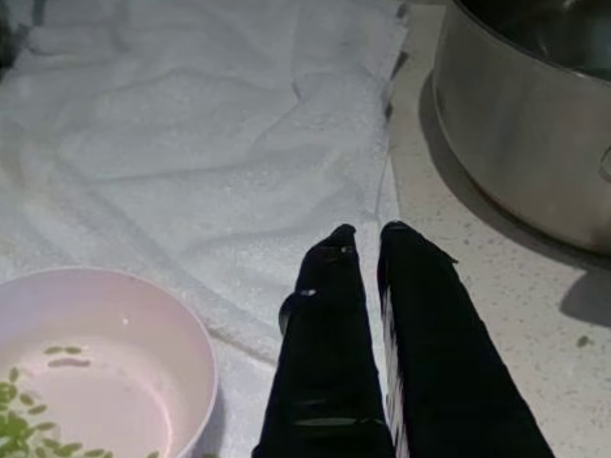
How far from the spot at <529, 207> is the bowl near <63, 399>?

Roughly 22.7 cm

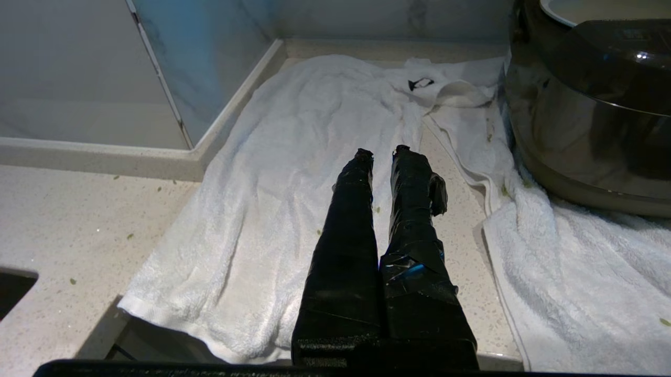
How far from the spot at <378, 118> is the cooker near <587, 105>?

Roughly 31.3 cm

